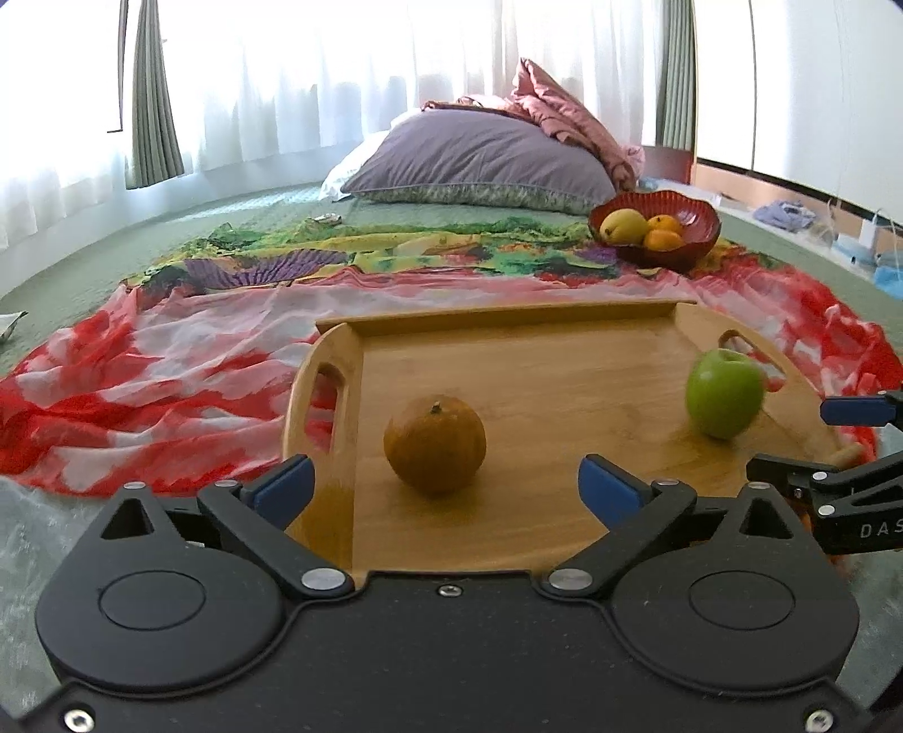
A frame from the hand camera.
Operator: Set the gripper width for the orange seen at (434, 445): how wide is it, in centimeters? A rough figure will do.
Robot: 5
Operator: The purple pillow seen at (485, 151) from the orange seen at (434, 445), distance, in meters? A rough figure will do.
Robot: 0.87
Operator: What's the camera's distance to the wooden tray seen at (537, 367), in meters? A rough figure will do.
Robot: 0.31
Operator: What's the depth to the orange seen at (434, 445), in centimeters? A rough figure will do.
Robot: 19
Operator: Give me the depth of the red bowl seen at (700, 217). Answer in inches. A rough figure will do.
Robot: 22
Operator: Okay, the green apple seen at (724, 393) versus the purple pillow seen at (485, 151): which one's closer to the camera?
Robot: green apple
